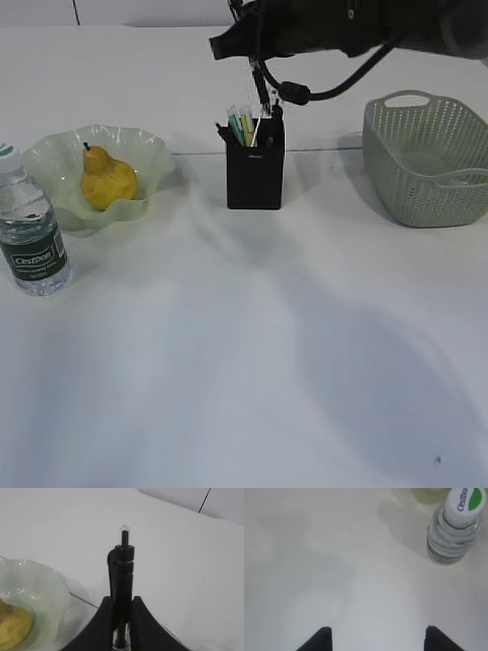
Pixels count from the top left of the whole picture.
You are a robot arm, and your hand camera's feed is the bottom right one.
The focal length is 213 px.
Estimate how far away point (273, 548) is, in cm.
43.3
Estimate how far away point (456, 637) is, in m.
0.341
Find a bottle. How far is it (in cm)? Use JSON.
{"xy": [454, 531], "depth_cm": 21.5}
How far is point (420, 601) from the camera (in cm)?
35.8
